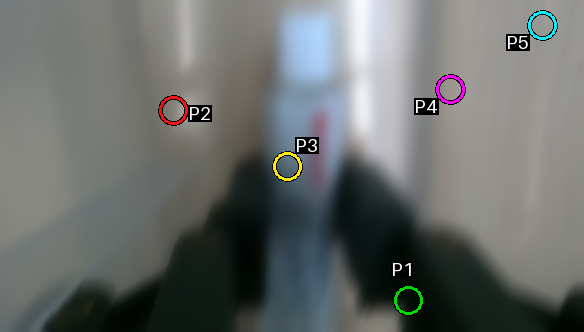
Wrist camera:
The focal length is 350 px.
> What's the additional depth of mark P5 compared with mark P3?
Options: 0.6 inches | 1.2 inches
1.2 inches
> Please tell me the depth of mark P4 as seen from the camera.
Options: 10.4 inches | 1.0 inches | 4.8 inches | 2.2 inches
4.8 inches
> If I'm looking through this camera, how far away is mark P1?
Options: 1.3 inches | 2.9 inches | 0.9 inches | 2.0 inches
2.9 inches
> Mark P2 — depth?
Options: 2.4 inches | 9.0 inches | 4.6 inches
4.6 inches
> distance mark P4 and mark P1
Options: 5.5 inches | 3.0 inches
3.0 inches
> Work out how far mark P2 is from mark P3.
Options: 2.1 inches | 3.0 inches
2.1 inches
